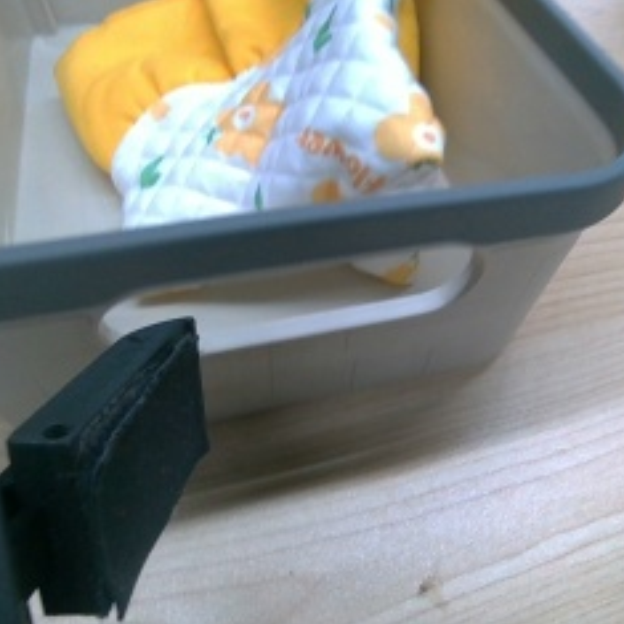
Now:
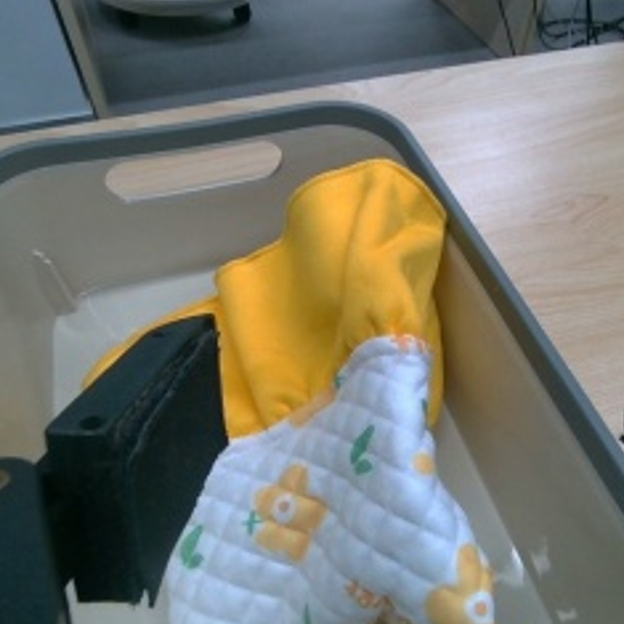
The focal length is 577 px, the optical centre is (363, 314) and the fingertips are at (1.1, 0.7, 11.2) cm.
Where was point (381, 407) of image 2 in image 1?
out of view
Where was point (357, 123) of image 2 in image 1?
out of view
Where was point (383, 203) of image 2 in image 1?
out of view
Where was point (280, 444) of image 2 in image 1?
[246, 82]
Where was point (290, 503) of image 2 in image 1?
[251, 112]
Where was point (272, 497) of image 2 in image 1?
[233, 112]
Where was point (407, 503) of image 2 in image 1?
[363, 47]
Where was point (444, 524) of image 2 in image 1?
[399, 67]
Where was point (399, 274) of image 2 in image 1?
out of view
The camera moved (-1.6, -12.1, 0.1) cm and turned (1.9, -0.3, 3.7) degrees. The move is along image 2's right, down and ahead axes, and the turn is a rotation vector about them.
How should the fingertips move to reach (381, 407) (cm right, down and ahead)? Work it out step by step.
Match in image 1: out of view, so can't triangulate
Depth ≈ 17.6 cm
Right of the camera = (x - centre x) × depth / focal length = (381 - 363) × 17.6 / 577 = 0.5 cm
Down from the camera = (y - centre y) × depth / focal length = (407 - 314) × 17.6 / 577 = 2.8 cm
Offset = (right, down, depth) - fingertips = (0.5, 2.8, 17.6) - (1.1, 0.7, 11.2) = (-0.6, 2.1, 6.4) cm
Between the fingers? no
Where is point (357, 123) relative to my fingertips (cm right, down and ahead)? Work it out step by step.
Match in image 1: out of view, so can't triangulate
Depth ≈ 28.1 cm
Right of the camera = (x - centre x) × depth / focal length = (357 - 363) × 28.1 / 577 = -0.3 cm
Down from the camera = (y - centre y) × depth / focal length = (123 - 314) × 28.1 / 577 = -9.3 cm
Offset = (right, down, depth) - fingertips = (-0.3, -9.3, 28.1) - (1.1, 0.7, 11.2) = (-1.4, -10.0, 16.9) cm
Between the fingers? no
